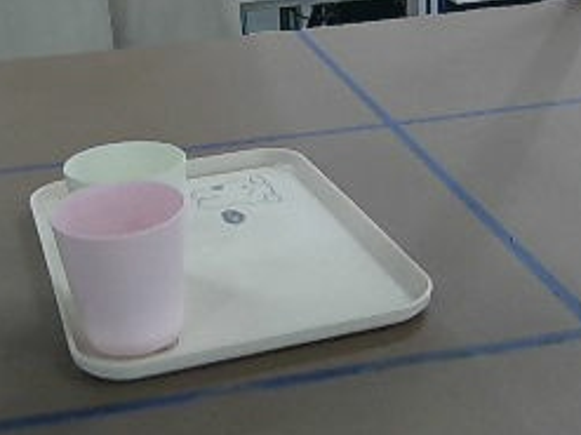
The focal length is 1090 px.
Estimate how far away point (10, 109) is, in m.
1.106
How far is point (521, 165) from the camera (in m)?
0.873
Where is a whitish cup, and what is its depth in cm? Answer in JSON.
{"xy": [118, 233], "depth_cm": 64.5}
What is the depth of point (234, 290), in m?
0.695
